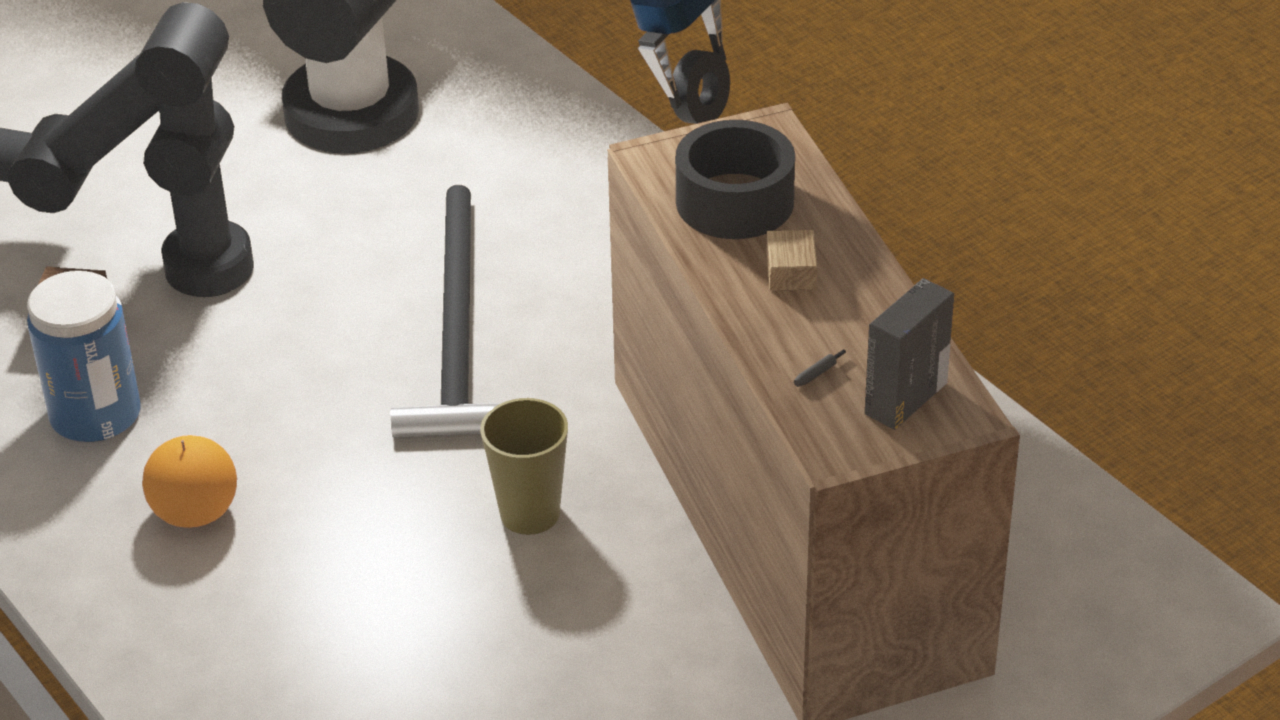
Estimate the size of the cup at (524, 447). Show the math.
Actual span ≈ 11.6 cm
Edge pixels: (524, 398), (524, 534)
Span in pixels = 534 - 398 = 136 px
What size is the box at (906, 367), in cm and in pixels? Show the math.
Actual span ≈ 10.2 cm
Edge pixels: (902, 422), (913, 286)
Span in pixels = √((913 - 902)² + (422 - 286)²) = 136 px
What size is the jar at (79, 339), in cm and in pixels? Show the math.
Actual span ≈ 15.3 cm
Edge pixels: (65, 272), (102, 439)
Span in pixels = √((102 - 65)² + (439 - 272)²) = 171 px
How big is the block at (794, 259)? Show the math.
Actual span ≈ 3.8 cm
Edge pixels: (767, 260), (816, 259)
Span in pixels = √((816 - 767)² + (260 - 259)²) = 49 px
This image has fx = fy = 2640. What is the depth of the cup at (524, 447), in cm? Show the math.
Depth = focal length · actual span / span in pixels = 2640 · 11.6 / 136 = 225.2 cm
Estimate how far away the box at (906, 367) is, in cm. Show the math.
Depth = focal length · actual span / span in pixels = 2640 · 10.2 / 136 = 198.0 cm
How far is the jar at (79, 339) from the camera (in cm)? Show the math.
Depth = focal length · actual span / span in pixels = 2640 · 15.3 / 171 = 236.2 cm
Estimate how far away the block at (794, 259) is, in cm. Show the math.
Depth = focal length · actual span / span in pixels = 2640 · 3.8 / 49 = 204.7 cm
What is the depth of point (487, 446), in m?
2.19
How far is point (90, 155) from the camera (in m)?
2.43
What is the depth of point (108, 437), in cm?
234.4
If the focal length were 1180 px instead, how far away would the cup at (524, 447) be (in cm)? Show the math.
Depth = focal length · actual span / span in pixels = 1180 · 11.6 / 136 = 100.6 cm
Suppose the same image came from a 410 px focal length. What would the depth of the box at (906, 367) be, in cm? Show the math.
Depth = focal length · actual span / span in pixels = 410 · 10.2 / 136 = 30.8 cm
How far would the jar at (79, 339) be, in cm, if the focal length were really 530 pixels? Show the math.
Depth = focal length · actual span / span in pixels = 530 · 15.3 / 171 = 47.4 cm
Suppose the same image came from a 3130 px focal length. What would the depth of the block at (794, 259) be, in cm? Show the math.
Depth = focal length · actual span / span in pixels = 3130 · 3.8 / 49 = 242.7 cm
